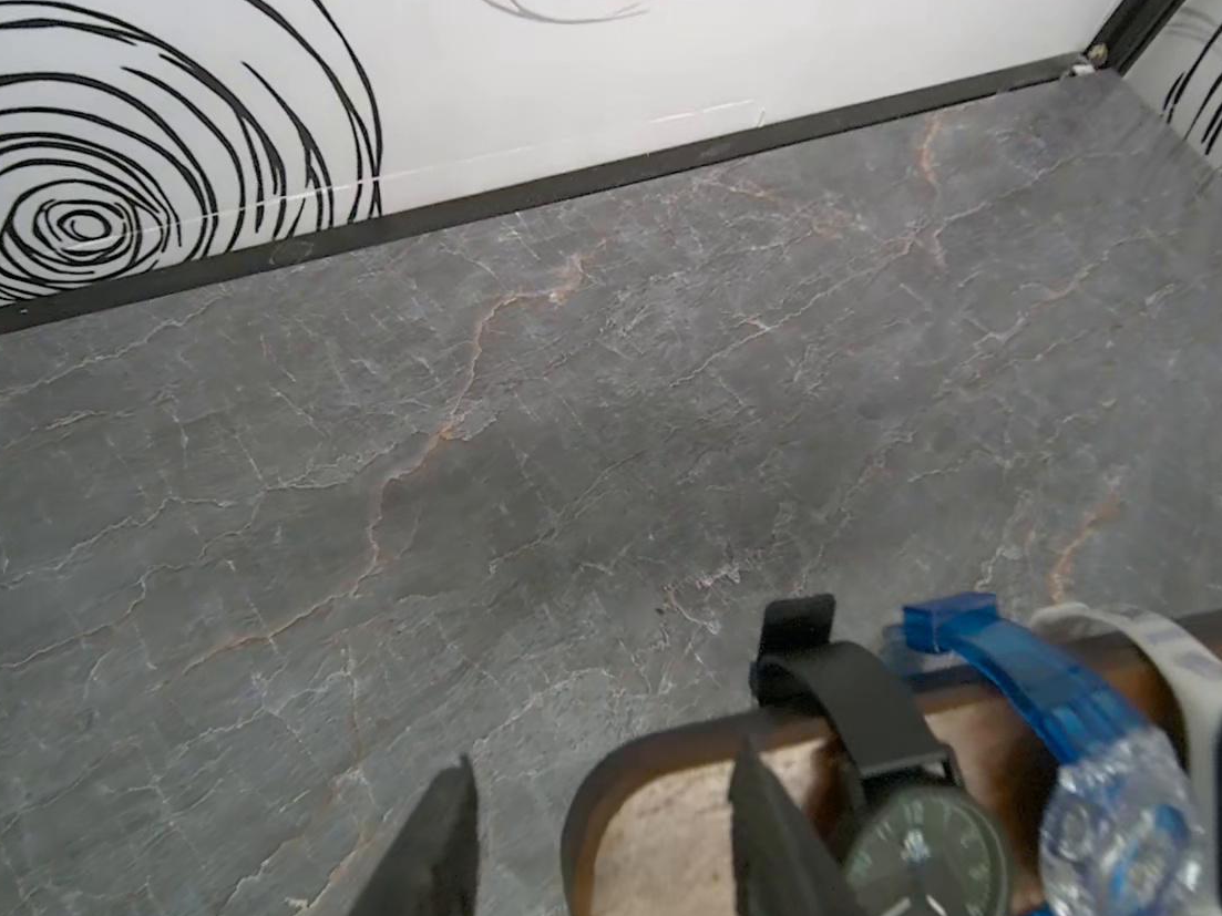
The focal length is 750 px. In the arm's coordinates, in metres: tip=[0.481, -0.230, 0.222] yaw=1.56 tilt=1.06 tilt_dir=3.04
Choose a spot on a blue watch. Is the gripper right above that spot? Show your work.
Blue watch: at (1119, 847)
Where the gripper would land: (508, 866)
Gap right in the picture ~ 0.112 m
Gap up in the picture ~ -0.003 m
Picture right, in the arm's axes = (cos(yaw), sin(yaw)) = (cos(1.56), sin(1.56)) = (0.011, 1.000)
Picture up, in the arm's axes = (-sin(yaw), cos(yaw)) = (-1.000, 0.011)
Move = gap right * picture right + gap up * picture up = 0.112 * (0.011, 1.000) + (-0.003) * (-1.000, 0.011) = (0.004, 0.112) m
Target = tip + move = (0.481, -0.230) + (0.004, 0.112) = (0.485, -0.118) m
Distance to move = sqrt(0.004**2 + 0.112**2) = 0.112 m
Lined up (within 0.02 m)? 0.112 >= 0.02, so no
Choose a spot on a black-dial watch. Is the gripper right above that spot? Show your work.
Black-dial watch: at (920, 843)
Where the gripper would land: (508, 866)
Gap right in the picture ~ 0.073 m
Gap up in the picture ~ -0.001 m
Picture right, in the arm's axes = (cos(yaw), sin(yaw)) = (cos(1.56), sin(1.56)) = (0.011, 1.000)
Picture up, in the arm's axes = (-sin(yaw), cos(yaw)) = (-1.000, 0.011)
Move = gap right * picture right + gap up * picture up = 0.073 * (0.011, 1.000) + (-0.001) * (-1.000, 0.011) = (0.002, 0.073) m
Target = tip + move = (0.481, -0.230) + (0.002, 0.073) = (0.483, -0.157) m
Distance to move = sqrt(0.002**2 + 0.073**2) = 0.073 m
Lined up (within 0.02 m)? 0.073 >= 0.02, so no
